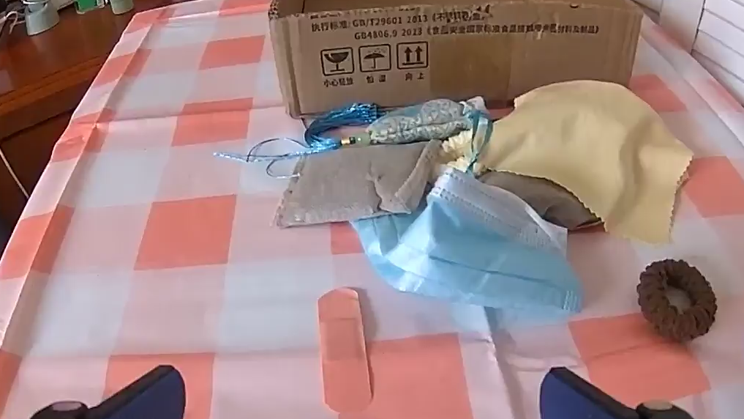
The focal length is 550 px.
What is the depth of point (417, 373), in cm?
23.0
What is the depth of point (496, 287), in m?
0.23
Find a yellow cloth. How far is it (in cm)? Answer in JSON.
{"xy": [595, 138], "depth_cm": 28.8}
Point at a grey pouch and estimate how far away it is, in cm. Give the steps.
Location: (342, 184)
Edges: (285, 189), (429, 176)
Apparent size = √((429 − 285)² + (189 − 176)²) = 145 px
Actual size ≈ 8.4 cm
Depth = focal length × actual size / apparent size = 550 × 8.4 / 145 = 31.9 cm
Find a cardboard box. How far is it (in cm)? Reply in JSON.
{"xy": [415, 12], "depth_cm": 31.4}
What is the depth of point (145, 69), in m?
0.44
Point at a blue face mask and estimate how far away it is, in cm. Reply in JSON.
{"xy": [472, 244], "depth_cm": 23.1}
